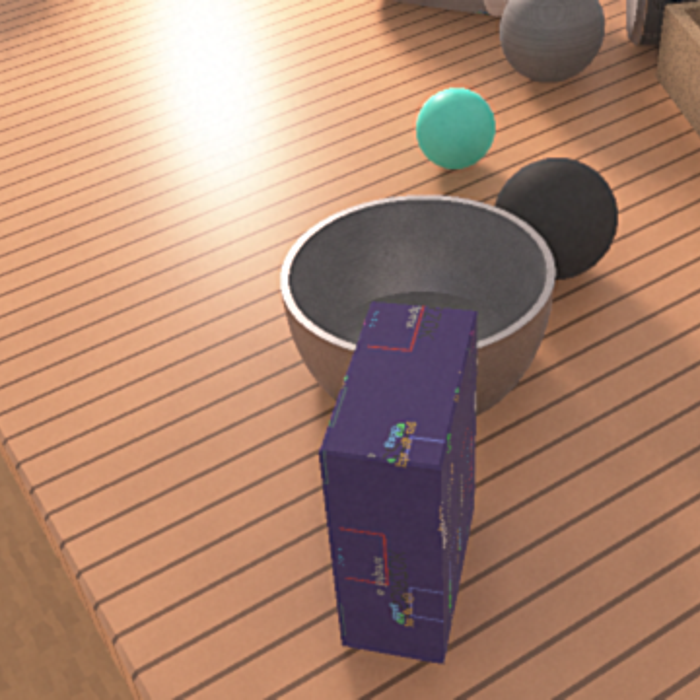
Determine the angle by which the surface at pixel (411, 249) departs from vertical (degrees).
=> 13
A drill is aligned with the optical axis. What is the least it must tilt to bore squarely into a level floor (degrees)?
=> 50
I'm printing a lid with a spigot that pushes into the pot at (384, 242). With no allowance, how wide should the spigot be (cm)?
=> 9.8
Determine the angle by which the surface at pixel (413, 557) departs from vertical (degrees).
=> 0
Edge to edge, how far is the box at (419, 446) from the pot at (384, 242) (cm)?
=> 2.4
